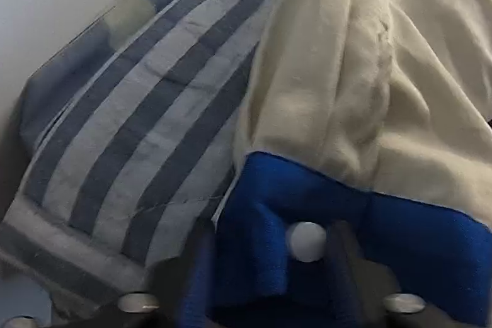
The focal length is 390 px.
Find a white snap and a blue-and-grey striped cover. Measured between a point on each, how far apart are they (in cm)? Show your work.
White snap: pixel (305, 238), depth ≈ 10.7 cm
Blue-and-grey striped cover: pixel (130, 116), depth ≈ 12.2 cm
Offset in the image plane ≈ 6.6 cm
Depth offset = 12.2 - 10.7 = 1.5 cm
Straight-line distance = sqrt(offset in the image plane^2 + depth offset^2) = sqrt(6.6^2 + 1.5^2) = 6.8 cm
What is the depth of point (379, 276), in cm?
8.6
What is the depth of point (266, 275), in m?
0.10
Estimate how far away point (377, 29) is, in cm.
15.2
